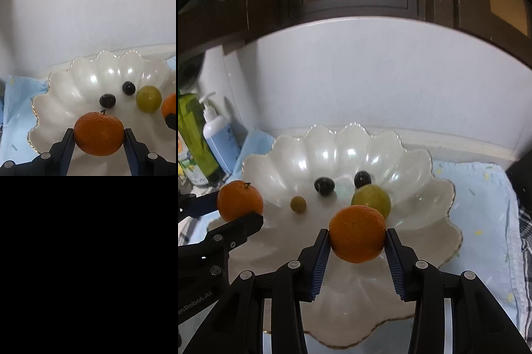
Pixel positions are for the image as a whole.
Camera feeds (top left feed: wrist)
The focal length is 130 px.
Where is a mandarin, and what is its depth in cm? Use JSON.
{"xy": [99, 133], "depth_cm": 10.1}
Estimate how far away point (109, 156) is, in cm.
18.1
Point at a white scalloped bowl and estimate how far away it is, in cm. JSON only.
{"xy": [62, 102], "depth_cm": 22.5}
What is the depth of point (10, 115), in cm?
22.6
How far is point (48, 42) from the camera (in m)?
0.22
